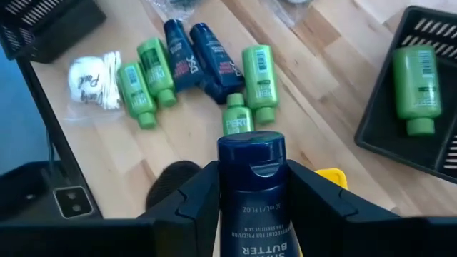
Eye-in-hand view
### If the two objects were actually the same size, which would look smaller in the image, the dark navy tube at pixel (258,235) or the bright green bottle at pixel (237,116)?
the bright green bottle

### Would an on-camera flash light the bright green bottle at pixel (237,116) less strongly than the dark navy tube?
yes

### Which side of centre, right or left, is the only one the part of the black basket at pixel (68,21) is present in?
left

